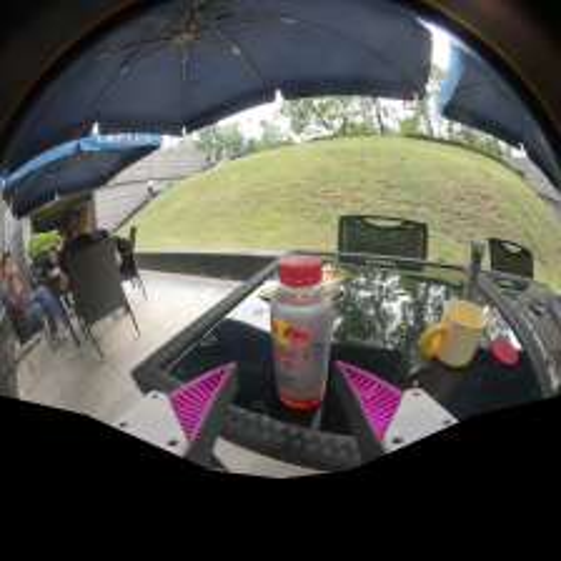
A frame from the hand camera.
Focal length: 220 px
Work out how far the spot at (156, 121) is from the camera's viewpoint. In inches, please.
60.0
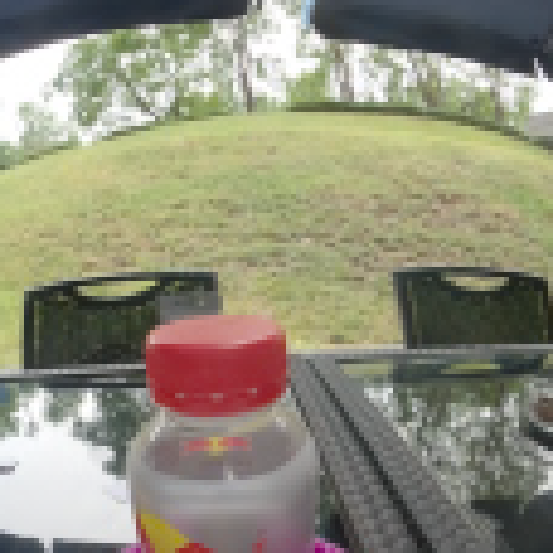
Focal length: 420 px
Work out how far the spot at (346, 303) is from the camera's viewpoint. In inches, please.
119.0
